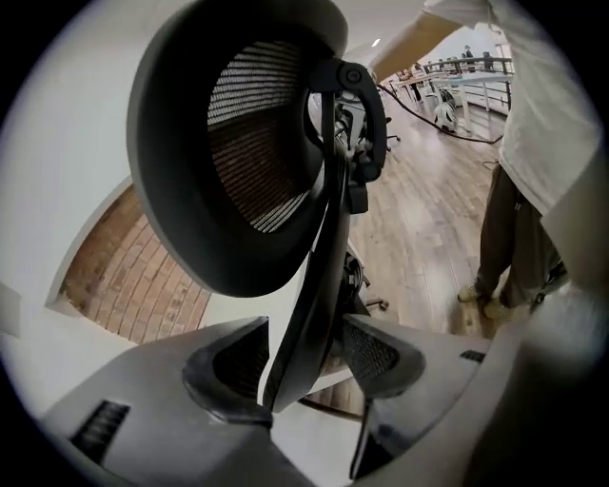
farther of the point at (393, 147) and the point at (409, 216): the point at (393, 147)
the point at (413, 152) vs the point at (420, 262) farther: the point at (413, 152)
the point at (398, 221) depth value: 1.20 m
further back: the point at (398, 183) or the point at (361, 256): the point at (398, 183)
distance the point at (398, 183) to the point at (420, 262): 1.06 m
